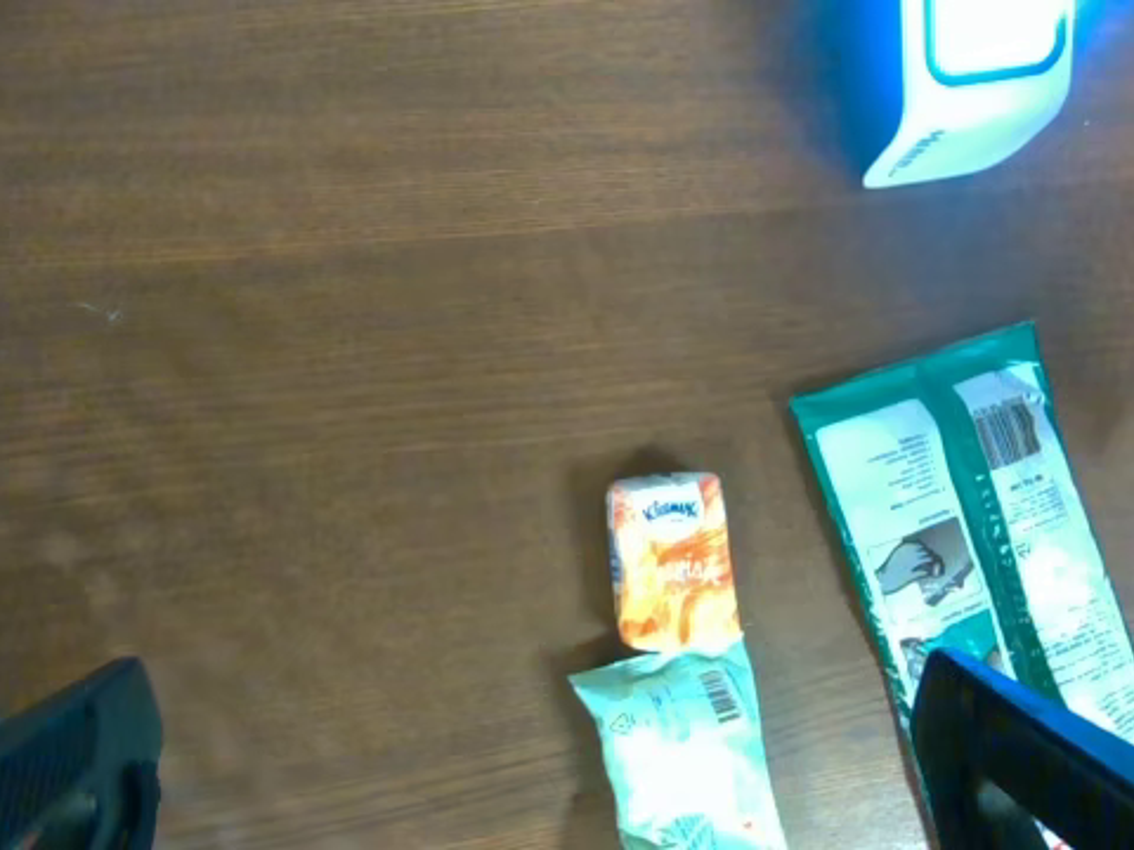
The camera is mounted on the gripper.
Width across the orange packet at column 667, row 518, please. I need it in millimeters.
Just about 52 mm.
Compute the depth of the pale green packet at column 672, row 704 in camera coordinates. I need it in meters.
Roughly 0.335 m.
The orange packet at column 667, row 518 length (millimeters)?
Probably 79 mm.
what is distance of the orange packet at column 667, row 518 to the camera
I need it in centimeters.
That's 34.7 cm.
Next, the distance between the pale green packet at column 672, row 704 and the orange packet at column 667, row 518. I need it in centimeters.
Around 8.1 cm, point to point.
